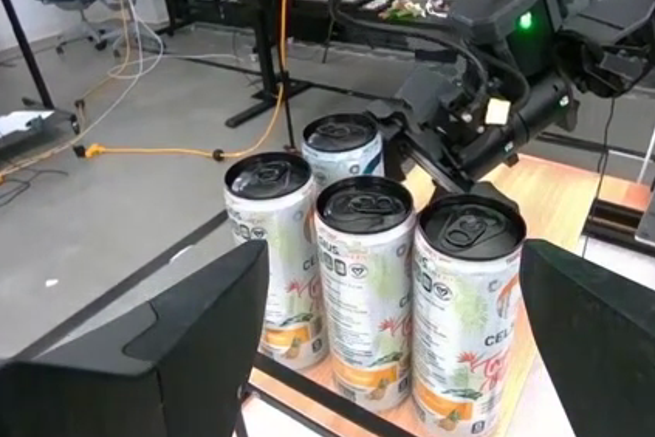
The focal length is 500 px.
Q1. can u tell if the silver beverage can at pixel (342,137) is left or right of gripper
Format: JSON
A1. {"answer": "left"}

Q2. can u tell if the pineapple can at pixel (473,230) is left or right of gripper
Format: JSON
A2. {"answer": "right"}

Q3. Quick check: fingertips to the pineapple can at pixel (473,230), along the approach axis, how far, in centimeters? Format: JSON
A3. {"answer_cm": 13.1}

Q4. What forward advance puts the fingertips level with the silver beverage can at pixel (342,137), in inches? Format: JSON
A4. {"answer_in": 9.7}

